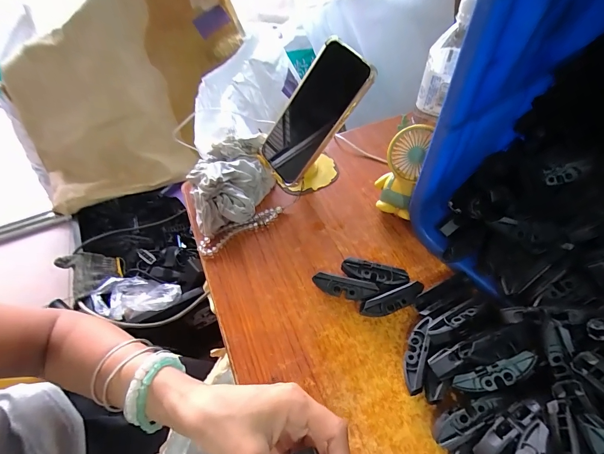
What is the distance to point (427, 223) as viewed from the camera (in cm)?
37.7

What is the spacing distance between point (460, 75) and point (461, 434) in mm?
282

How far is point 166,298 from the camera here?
64.1 centimetres

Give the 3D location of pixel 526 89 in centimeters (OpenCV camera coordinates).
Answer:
(22.7, -13.9, 33.0)

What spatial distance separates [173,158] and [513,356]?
851 mm

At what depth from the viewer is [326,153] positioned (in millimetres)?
480

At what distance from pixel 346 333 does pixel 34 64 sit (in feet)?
3.275

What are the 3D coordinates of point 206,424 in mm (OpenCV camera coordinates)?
(-63, 131, 216)

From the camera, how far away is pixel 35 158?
3.603ft

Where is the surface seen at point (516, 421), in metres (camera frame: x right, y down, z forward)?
(0.163, 0.148, 0.248)

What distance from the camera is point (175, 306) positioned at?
65.2 centimetres

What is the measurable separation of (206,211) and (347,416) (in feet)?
0.881

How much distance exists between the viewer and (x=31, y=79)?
816 millimetres

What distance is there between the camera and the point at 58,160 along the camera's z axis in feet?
2.935

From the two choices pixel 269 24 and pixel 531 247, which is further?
pixel 269 24

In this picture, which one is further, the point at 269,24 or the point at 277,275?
the point at 269,24

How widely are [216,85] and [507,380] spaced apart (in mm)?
730

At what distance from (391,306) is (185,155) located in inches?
28.14

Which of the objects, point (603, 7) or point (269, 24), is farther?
point (269, 24)

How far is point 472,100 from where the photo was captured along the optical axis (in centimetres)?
26.8

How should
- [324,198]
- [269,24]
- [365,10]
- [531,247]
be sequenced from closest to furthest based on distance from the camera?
[531,247] < [324,198] < [365,10] < [269,24]

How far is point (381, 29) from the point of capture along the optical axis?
0.912 m

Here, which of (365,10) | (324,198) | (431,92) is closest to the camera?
(431,92)
